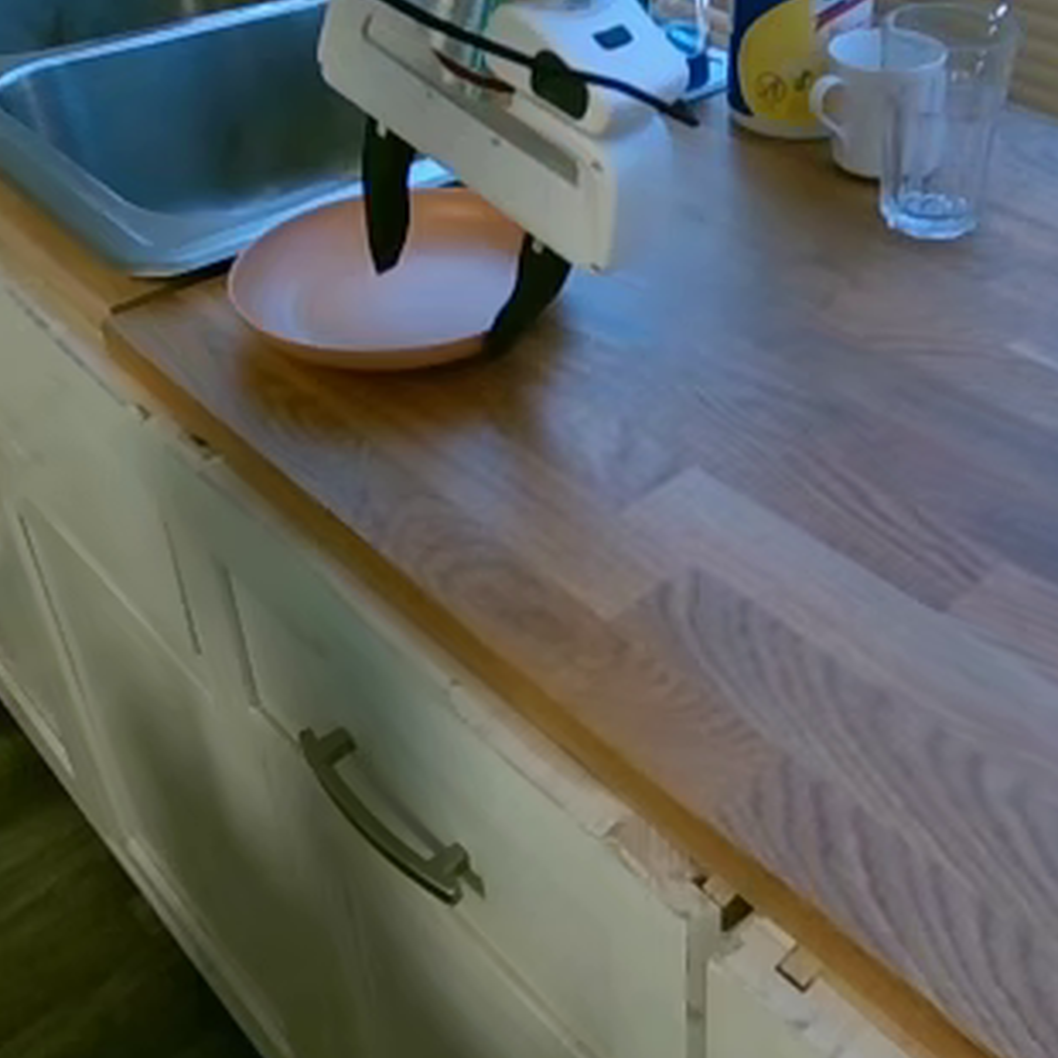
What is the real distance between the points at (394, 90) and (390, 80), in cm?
0.5
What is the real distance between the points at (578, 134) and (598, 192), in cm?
2.8
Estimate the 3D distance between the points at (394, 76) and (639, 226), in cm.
14.7
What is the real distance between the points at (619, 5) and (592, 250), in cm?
11.1
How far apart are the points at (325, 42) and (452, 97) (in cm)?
8.6
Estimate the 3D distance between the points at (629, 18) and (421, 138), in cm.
12.7
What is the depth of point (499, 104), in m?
0.621
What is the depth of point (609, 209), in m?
0.597
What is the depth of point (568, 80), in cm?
56.9
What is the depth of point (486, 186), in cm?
64.4
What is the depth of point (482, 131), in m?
0.631
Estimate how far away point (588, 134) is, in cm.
58.3
